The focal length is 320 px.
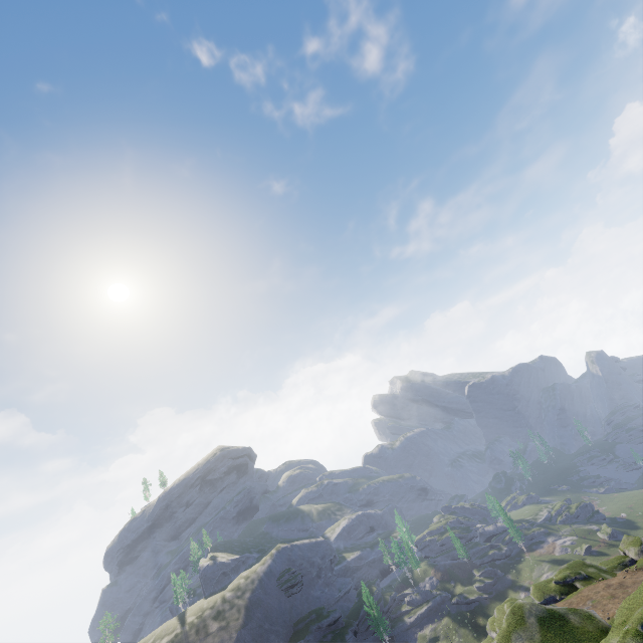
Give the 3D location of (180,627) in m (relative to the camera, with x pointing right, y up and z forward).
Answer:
(-34.85, -75.53, 79.38)

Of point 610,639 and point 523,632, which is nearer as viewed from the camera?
point 610,639

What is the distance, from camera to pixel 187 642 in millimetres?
75438

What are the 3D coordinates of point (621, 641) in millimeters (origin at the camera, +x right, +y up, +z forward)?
(20609, -21990, 22094)

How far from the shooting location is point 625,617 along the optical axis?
2350 centimetres

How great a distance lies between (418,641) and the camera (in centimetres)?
7825

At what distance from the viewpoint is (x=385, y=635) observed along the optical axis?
7850cm

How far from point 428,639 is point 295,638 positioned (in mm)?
32057

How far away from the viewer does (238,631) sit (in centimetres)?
7612

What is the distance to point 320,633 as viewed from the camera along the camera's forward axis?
77.1 meters

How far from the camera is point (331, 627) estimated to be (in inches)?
3073

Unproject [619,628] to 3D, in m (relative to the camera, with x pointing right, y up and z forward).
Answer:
(21.44, -22.09, 23.14)

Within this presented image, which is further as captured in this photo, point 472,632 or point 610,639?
point 472,632

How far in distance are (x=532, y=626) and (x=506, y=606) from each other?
22.3 meters

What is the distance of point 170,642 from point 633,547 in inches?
3789

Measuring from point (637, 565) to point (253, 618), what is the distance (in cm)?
8077

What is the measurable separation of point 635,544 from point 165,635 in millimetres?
99857

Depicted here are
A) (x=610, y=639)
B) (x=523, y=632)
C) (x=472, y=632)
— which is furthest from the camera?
(x=472, y=632)

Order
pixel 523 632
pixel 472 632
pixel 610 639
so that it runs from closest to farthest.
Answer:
pixel 610 639
pixel 523 632
pixel 472 632

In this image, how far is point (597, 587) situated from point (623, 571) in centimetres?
633

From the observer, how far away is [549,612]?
27.8 metres

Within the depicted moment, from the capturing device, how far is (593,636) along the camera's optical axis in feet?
82.8
